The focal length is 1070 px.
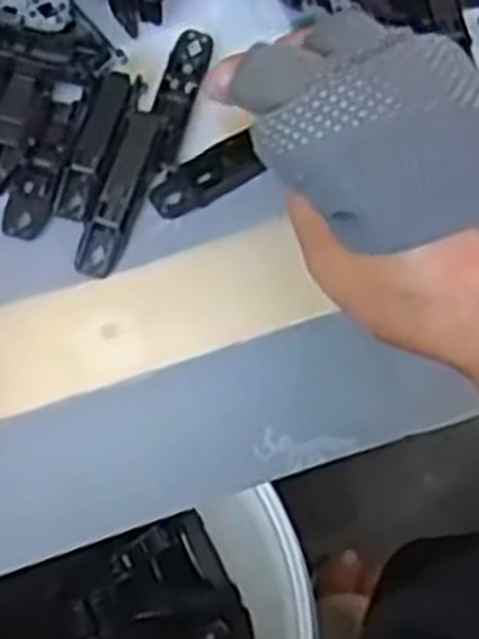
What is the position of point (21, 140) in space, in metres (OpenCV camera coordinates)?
(-0.078, -0.064, 0.373)

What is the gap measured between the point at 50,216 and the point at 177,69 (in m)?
0.079

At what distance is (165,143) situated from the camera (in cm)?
38.7

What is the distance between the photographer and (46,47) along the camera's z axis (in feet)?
1.265

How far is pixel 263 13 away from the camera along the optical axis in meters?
0.423

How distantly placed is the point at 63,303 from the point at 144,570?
1.066 feet

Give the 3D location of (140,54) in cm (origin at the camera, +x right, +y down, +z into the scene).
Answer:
(-3.8, -10.2, 40.6)

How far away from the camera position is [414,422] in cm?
38.9

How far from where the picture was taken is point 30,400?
1.154 ft

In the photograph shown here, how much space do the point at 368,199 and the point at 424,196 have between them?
15mm

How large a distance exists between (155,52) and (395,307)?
0.504ft

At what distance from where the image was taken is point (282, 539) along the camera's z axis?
558 millimetres

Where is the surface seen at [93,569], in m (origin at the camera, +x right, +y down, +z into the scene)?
(-0.086, 0.145, 0.633)

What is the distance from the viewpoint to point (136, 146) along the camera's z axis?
0.377 m

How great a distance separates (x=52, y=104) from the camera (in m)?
0.394

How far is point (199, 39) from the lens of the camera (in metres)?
0.409
